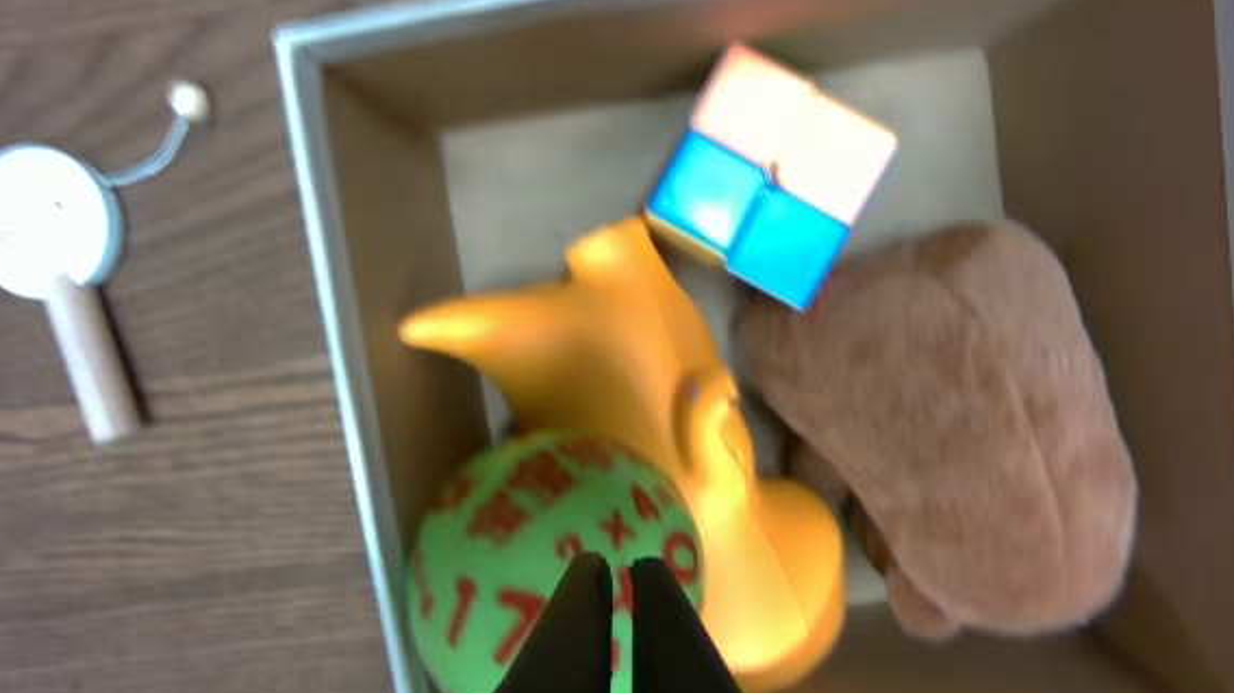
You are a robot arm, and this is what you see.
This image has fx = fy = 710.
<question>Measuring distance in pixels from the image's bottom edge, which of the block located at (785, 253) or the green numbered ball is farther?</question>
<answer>the block</answer>
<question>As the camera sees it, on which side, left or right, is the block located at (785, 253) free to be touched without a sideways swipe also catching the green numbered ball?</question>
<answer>right</answer>
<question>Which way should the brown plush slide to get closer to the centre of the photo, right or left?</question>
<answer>left</answer>
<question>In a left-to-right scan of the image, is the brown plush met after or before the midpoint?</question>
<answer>after</answer>
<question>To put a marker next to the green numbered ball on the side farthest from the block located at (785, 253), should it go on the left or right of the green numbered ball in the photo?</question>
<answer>left</answer>
